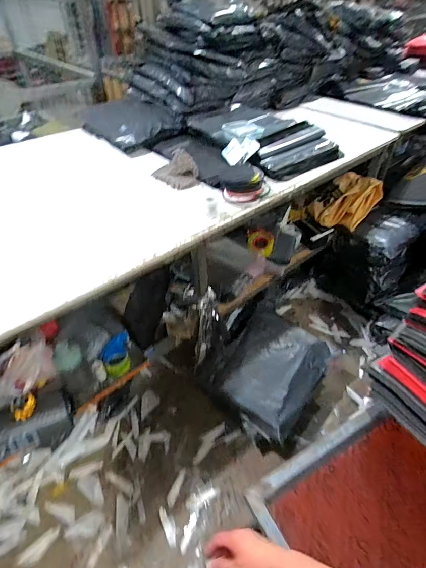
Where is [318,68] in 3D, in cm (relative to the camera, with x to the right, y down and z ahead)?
(59.4, -121.8, 181.7)

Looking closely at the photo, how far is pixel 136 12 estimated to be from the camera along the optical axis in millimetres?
1974

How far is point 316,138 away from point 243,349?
3.031ft

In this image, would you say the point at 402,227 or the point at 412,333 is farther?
the point at 402,227

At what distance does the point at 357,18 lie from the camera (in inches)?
80.27

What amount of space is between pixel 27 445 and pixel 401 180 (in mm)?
2020

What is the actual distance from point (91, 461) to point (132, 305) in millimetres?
670

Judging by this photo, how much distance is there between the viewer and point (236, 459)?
121.9 centimetres

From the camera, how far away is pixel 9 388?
0.951m

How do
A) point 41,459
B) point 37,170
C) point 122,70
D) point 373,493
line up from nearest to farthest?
point 373,493, point 41,459, point 37,170, point 122,70

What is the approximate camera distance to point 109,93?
2444 mm

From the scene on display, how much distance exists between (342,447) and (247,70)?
1.689m

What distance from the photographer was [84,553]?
1031 mm

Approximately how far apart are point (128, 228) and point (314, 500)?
3.383 feet

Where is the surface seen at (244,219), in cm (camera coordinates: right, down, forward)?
(10.9, -22.3, 110.8)

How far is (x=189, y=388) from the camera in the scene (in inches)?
55.29

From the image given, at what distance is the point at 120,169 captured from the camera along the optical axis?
4.471ft

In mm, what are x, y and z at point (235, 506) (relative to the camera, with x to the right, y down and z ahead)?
(79, 783, 1133)

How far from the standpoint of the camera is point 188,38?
1.471 m

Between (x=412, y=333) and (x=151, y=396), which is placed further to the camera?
(x=151, y=396)

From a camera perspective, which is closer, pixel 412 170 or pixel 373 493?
pixel 373 493

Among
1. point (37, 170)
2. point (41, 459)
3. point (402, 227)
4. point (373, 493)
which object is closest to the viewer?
point (373, 493)

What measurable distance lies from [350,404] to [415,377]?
0.398 metres
